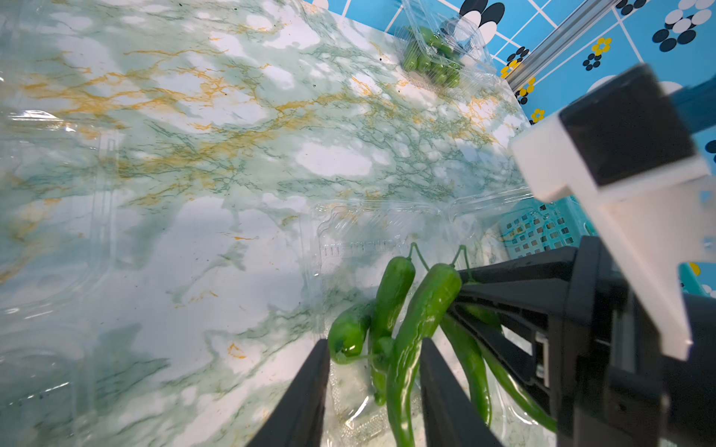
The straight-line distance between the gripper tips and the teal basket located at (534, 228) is 299 mm.
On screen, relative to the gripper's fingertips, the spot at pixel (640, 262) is higher.
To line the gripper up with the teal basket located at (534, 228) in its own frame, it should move 204 mm right and 72 mm down.
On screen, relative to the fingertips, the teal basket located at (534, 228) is higher.
